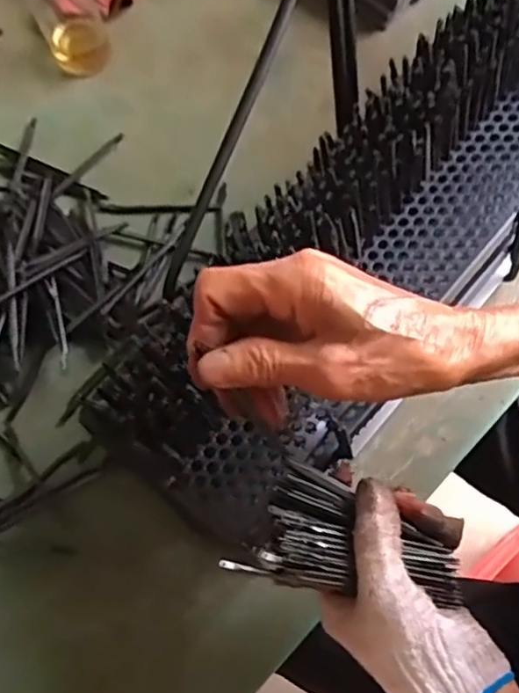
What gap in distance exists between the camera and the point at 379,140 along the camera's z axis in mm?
461

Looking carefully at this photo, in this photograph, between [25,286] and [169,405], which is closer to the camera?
[169,405]

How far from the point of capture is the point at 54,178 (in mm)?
658

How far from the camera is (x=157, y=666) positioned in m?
0.424

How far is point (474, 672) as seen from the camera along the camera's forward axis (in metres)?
0.275

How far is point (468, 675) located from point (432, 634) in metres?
0.030

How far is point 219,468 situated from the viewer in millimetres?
407

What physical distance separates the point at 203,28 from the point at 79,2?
4.42 inches

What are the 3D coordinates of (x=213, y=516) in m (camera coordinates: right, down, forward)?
(-0.028, 0.110, 0.393)

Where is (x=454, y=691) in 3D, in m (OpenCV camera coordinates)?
(0.095, 0.169, 0.267)

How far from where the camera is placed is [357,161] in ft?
1.486

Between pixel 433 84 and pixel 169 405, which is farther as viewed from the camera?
pixel 433 84

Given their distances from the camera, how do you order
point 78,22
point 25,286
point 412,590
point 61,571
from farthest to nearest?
point 78,22
point 25,286
point 61,571
point 412,590

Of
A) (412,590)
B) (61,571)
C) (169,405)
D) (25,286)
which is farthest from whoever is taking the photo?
(25,286)

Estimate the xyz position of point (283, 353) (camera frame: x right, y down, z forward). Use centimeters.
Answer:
(1.3, 0.7, 30.0)

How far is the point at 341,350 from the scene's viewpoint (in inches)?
11.41

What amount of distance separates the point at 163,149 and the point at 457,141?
27.8 centimetres

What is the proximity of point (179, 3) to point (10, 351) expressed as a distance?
1.363 feet

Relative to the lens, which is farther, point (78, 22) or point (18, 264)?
point (78, 22)

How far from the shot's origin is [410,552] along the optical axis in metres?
0.325

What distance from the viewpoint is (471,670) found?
0.903ft

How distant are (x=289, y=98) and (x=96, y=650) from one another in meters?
0.518
